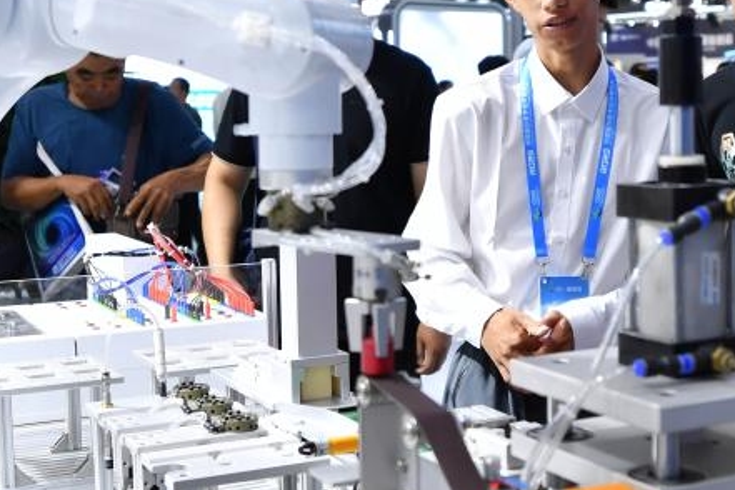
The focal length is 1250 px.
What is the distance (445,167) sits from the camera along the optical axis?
1.96 meters

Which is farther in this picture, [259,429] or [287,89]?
[259,429]

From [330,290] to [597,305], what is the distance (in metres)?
0.37

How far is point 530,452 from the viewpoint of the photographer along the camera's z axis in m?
1.03

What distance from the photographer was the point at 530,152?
192 centimetres

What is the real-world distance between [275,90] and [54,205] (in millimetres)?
2232

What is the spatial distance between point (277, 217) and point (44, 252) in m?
2.31

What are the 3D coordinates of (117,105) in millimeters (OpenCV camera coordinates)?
(-607, -344, 3212)

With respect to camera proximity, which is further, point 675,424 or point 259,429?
point 259,429

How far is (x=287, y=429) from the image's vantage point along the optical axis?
59.6 inches

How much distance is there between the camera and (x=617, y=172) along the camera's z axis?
1.87 meters

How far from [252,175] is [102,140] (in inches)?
19.0

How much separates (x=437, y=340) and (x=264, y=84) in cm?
115

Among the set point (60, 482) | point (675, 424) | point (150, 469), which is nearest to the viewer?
point (675, 424)

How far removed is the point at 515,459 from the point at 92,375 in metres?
0.90

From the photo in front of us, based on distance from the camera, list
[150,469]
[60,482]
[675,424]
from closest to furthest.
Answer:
[675,424]
[150,469]
[60,482]

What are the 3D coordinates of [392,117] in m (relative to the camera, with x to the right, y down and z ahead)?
(0.05, -0.25, 2.49)

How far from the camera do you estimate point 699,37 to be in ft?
3.22

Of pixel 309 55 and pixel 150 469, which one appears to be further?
pixel 150 469

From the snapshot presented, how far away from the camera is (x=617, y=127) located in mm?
1898

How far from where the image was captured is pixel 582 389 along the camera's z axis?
0.93 meters

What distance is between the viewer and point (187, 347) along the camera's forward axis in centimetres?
218

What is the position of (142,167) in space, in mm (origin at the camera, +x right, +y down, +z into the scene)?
(-548, -193, 3217)
